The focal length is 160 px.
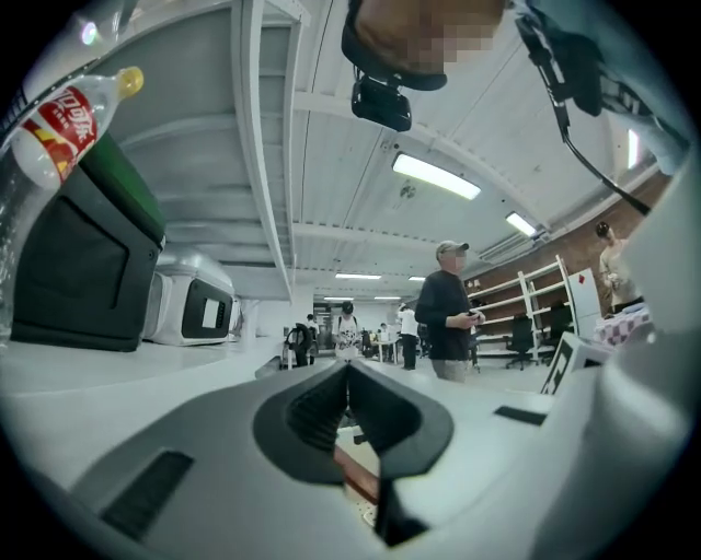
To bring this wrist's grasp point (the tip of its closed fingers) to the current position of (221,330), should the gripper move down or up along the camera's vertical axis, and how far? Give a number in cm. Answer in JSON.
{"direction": "down", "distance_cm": 10.6}

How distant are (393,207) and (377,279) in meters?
2.794

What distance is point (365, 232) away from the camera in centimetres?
302.8

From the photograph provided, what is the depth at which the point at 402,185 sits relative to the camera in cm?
200.9

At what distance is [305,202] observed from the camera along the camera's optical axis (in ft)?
7.374

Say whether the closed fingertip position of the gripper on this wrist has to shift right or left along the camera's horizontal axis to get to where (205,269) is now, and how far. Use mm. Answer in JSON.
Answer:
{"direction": "left", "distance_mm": 393}

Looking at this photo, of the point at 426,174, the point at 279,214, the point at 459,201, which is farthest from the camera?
the point at 459,201

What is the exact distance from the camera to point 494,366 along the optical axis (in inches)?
105.70

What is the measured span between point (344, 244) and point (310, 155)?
78.59 inches

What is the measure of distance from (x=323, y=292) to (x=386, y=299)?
2.070 m

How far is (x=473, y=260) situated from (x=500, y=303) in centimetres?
135.0

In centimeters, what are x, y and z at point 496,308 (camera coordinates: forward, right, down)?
(367.2, 407.4, 77.6)

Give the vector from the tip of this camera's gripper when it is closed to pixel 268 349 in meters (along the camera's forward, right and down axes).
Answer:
(0.372, -0.269, 0.168)

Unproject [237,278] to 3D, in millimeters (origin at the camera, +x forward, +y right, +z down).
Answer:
(986, -754, -18)

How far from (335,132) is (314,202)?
1068 millimetres

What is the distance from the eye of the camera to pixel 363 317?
5260mm

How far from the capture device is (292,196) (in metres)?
2.101

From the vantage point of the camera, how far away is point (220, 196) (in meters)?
0.379

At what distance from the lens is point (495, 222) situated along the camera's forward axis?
103.59 inches

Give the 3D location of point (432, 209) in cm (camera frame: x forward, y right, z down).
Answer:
(245.4, 136.5, -119.2)

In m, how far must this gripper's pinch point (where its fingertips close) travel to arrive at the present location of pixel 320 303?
5.232

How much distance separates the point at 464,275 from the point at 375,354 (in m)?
3.886

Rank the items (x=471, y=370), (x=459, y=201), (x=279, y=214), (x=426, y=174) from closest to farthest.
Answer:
(x=279, y=214), (x=426, y=174), (x=459, y=201), (x=471, y=370)

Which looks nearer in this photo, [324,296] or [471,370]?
[471,370]

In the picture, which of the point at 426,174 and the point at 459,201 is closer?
the point at 426,174

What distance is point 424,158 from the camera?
1.585 m

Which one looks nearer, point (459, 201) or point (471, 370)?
point (459, 201)
